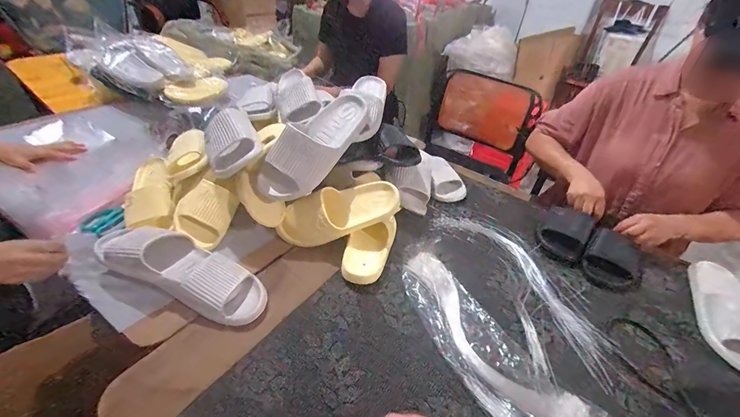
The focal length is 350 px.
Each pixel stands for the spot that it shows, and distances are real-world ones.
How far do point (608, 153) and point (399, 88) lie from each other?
1515 millimetres

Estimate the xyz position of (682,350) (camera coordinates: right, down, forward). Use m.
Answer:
(0.571, 0.258, 0.639)

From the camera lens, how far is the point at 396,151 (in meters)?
0.80

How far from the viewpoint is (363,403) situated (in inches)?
20.56

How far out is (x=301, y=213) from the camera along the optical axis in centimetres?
74.0

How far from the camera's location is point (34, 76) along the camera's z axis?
1333 mm

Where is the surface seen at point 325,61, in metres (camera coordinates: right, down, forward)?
(-0.197, -0.657, 1.568)

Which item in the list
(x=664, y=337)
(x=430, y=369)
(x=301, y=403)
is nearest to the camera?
(x=301, y=403)

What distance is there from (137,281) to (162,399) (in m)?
0.24

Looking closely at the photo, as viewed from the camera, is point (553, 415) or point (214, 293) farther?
point (214, 293)

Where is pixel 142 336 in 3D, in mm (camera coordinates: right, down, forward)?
(-371, 209, 571)

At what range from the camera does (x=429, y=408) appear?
522 millimetres

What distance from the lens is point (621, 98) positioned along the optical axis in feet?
2.92

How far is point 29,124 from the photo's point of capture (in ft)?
3.24

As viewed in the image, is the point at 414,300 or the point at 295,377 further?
the point at 414,300

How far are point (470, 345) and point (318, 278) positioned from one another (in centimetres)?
30.4

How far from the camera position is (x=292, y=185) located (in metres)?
0.69

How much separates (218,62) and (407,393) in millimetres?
1488

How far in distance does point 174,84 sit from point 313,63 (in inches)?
23.26

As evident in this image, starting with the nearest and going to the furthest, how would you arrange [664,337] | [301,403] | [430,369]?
[301,403], [430,369], [664,337]

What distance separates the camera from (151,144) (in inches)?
35.23

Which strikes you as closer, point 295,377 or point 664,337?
point 295,377

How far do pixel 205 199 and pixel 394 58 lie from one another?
1011 mm
